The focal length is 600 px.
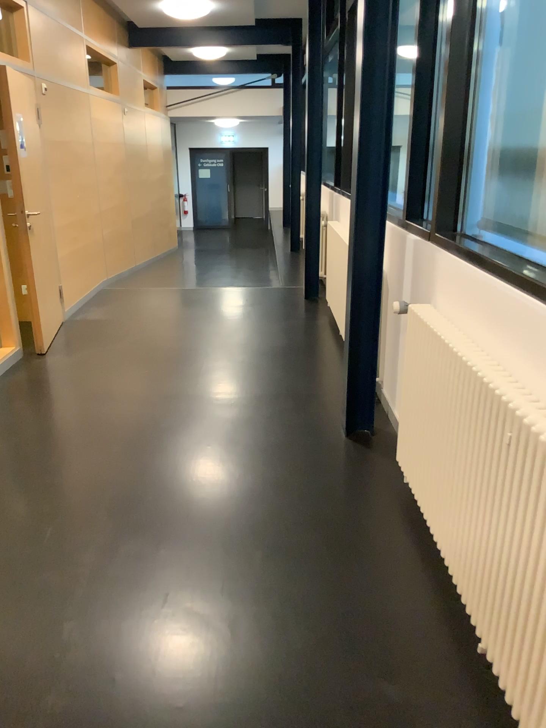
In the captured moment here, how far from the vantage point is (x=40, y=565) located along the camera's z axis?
87.6 inches

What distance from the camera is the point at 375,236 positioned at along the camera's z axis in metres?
2.95

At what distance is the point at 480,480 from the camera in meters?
1.73

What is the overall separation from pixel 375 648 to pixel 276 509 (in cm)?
83

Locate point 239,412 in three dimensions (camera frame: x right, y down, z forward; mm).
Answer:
(-192, 329, 3510)

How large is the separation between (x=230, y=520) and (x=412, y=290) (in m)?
1.40

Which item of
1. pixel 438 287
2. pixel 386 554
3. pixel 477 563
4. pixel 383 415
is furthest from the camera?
pixel 383 415

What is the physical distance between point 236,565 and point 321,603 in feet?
1.18

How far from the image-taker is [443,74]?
2.62m

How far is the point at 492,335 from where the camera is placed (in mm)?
1938

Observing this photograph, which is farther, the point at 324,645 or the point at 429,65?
the point at 429,65

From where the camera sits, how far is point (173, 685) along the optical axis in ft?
5.64

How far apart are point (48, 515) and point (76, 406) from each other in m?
1.17

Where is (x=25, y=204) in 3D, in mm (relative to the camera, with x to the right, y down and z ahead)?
(-1761, -1082, 4305)

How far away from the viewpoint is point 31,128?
4512 millimetres

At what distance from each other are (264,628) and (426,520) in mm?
775

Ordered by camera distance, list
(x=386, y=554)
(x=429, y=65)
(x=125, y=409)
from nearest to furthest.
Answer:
(x=386, y=554) < (x=429, y=65) < (x=125, y=409)

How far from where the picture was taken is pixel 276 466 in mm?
2922

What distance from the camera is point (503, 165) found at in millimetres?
2393

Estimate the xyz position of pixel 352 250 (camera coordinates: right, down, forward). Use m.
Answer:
(0.41, -0.53, 3.02)

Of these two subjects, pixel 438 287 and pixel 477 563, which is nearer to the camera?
pixel 477 563

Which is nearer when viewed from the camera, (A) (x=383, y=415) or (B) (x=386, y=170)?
(B) (x=386, y=170)

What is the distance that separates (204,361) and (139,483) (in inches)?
66.7
